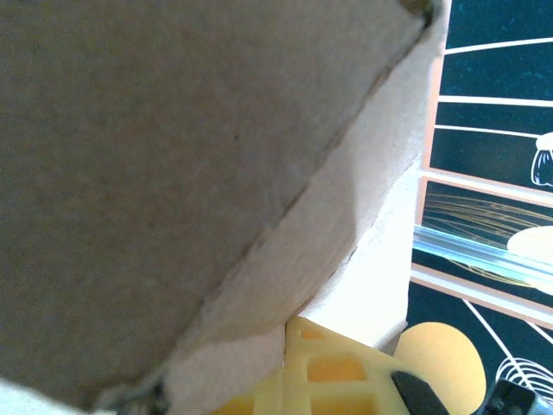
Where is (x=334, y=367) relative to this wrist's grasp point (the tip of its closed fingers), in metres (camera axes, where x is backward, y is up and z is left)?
(0.023, 0.002, -0.011)

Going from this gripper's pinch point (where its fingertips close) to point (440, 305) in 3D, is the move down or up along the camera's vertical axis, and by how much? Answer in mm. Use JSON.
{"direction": "down", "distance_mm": 173}

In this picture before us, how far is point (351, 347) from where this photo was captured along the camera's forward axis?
2.89 inches

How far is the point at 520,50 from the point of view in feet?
1.07

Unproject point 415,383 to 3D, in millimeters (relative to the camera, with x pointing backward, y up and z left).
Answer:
(-60, -31, -25)

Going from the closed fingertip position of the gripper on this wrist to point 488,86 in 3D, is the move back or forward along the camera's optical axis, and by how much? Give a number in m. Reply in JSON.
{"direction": "forward", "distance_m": 0.282}

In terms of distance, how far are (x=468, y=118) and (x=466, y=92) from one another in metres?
0.05

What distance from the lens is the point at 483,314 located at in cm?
70.1

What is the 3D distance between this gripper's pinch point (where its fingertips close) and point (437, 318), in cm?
74.5

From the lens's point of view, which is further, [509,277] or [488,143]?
[509,277]

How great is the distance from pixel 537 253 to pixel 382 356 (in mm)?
766

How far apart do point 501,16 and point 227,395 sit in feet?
1.27

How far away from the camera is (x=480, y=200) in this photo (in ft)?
1.91

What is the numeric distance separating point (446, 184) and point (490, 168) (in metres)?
0.09

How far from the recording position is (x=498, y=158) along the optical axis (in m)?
0.47

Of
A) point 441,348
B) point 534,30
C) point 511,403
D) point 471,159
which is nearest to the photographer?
point 511,403

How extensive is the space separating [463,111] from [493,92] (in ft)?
0.15

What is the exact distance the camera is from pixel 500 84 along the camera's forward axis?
0.37 meters

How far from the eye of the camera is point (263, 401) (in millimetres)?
56

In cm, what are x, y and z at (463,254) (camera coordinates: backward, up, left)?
(-74.4, -9.9, -41.3)

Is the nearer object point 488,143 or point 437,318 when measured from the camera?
point 488,143

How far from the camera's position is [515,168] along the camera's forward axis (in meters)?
0.47

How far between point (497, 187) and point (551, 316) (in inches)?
13.36

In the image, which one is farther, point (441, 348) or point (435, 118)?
point (441, 348)

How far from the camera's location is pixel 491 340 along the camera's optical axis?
2.226 ft

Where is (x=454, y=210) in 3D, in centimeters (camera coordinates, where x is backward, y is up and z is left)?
(-65.4, -0.2, -34.5)

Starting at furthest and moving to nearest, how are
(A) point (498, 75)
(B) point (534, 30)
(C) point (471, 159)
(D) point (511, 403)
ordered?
1. (C) point (471, 159)
2. (A) point (498, 75)
3. (B) point (534, 30)
4. (D) point (511, 403)
